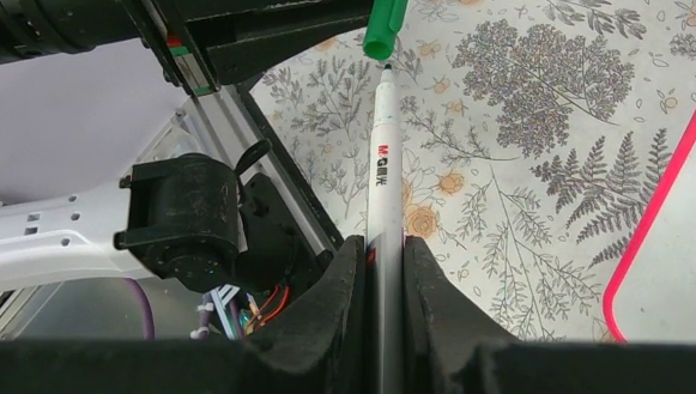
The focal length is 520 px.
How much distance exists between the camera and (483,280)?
35.7cm

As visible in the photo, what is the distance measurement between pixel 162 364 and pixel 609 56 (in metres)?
0.395

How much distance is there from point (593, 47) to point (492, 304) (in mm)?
203

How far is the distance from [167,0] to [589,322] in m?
0.283

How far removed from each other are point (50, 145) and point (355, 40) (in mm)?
399

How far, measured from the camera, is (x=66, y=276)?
394 mm

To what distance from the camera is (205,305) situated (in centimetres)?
51.9

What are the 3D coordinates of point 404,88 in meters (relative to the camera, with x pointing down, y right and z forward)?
(-0.099, 0.052, 0.466)

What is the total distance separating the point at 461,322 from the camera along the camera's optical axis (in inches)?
3.38

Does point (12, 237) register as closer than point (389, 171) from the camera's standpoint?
No

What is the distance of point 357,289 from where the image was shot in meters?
0.107

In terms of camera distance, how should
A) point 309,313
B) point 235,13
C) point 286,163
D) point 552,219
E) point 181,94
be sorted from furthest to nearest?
1. point 181,94
2. point 286,163
3. point 552,219
4. point 235,13
5. point 309,313

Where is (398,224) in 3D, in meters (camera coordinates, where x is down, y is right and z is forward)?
(0.007, 0.014, 0.139)

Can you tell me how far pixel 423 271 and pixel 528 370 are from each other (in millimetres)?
81

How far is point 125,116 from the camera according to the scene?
66.9cm

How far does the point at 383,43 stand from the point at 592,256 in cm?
21.9

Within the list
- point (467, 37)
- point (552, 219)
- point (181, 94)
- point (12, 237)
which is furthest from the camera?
point (181, 94)

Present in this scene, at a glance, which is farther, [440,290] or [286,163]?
[286,163]

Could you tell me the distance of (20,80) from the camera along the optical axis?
0.589m

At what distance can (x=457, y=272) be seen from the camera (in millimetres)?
372

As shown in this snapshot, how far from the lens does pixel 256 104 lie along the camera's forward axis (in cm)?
59.6

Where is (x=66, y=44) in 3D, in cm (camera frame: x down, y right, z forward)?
(-6.2, -11.3, 21.6)

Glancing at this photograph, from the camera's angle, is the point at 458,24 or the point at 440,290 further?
the point at 458,24
